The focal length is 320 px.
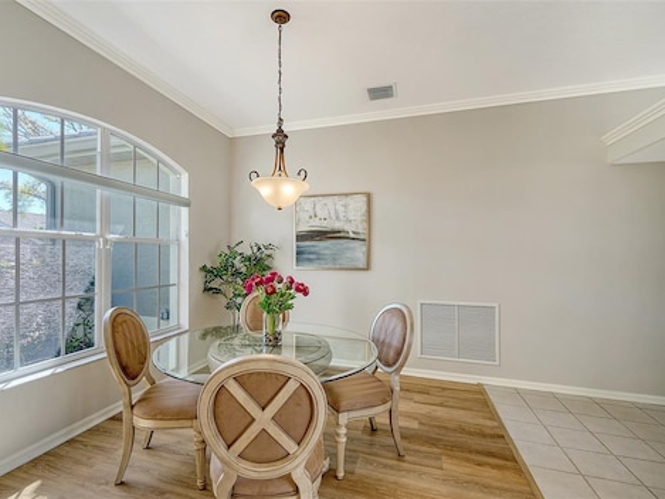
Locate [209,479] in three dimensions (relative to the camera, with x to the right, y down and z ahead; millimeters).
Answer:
(-733, 1357, 1861)

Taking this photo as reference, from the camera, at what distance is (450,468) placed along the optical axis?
6.75 feet

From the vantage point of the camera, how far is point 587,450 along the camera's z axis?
2301mm

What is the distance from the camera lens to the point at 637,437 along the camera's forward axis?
97.3 inches

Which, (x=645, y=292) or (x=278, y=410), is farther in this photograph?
(x=645, y=292)

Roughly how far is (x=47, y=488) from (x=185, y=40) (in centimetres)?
305

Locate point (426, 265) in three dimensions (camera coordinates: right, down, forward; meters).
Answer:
(1.02, 0.18, 3.60)

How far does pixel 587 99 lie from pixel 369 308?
2.97 metres

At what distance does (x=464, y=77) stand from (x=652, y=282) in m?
2.54

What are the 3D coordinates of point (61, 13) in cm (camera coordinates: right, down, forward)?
(-183, -159, 209)

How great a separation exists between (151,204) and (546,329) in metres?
4.11

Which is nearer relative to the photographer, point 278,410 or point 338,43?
point 278,410

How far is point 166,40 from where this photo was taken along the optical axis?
7.82 feet

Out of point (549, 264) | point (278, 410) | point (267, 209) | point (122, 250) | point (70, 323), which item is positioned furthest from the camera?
point (267, 209)

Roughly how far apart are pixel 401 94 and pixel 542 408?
126 inches

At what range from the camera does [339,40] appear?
2.41 metres

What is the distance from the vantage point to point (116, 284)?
8.90 ft

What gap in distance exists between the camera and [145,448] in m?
2.15

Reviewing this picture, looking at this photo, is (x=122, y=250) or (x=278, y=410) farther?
(x=122, y=250)

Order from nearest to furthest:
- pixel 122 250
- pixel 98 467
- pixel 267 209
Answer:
1. pixel 98 467
2. pixel 122 250
3. pixel 267 209

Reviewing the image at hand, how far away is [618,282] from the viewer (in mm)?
3122

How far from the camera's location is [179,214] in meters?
3.51

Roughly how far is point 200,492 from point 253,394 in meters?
1.14
